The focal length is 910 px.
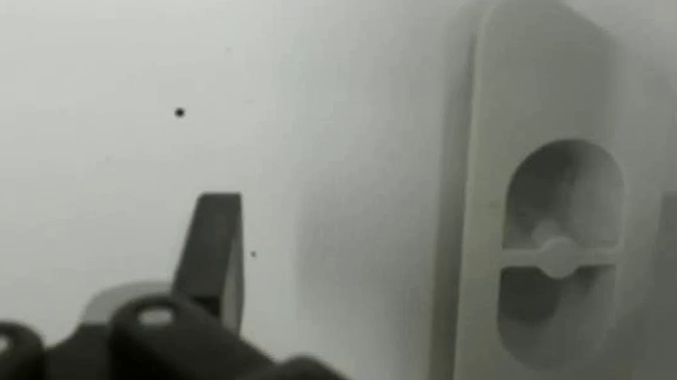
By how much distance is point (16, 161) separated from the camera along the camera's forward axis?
0.161 meters

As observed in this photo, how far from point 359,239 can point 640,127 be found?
0.054 metres

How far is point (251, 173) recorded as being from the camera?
0.547 ft

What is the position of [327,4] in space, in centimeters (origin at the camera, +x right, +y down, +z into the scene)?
(-0.2, -3.3, 16.0)

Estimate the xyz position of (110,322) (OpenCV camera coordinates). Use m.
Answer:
(-0.028, 0.016, 0.113)

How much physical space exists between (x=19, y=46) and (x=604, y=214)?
0.349 ft

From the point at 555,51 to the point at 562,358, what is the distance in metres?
0.056

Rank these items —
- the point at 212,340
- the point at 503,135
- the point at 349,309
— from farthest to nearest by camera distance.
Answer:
the point at 349,309 → the point at 503,135 → the point at 212,340

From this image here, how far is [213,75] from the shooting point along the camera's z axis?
0.527 feet

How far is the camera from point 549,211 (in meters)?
0.167

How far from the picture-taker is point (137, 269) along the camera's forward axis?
169mm

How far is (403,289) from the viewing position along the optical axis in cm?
17.7

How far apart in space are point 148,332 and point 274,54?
0.217 feet

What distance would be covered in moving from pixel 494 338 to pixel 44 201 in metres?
0.084

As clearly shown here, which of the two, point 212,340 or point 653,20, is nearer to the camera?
point 212,340

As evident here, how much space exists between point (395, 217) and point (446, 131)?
1.9 centimetres

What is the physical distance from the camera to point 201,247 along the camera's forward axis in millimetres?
134

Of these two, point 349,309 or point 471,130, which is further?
point 349,309

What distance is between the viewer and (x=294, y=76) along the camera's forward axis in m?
0.163

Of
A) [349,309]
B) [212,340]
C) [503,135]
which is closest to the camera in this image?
[212,340]

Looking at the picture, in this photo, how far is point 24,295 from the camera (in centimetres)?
16.8

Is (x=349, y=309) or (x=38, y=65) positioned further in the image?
(x=349, y=309)

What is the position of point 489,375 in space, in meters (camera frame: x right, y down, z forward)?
(0.027, 0.034, 0.167)
